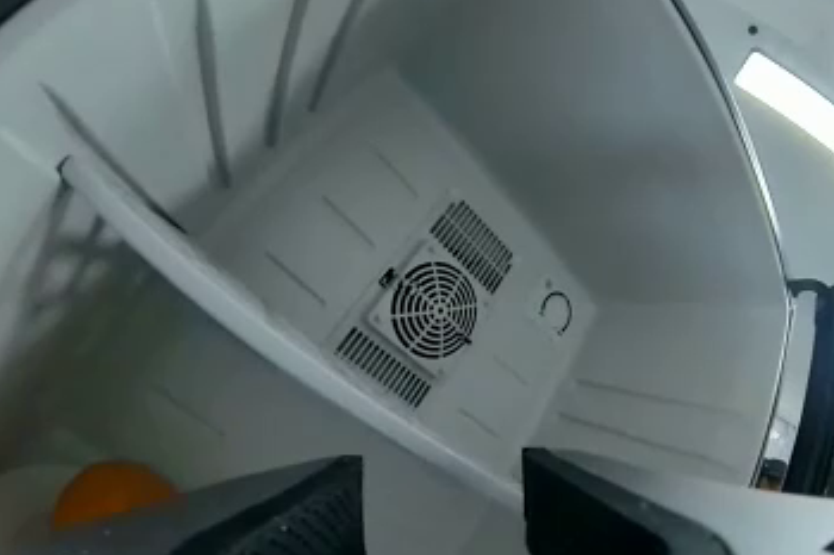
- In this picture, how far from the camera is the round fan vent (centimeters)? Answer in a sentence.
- I'd say 29 centimeters.
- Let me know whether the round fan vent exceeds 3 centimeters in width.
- Yes.
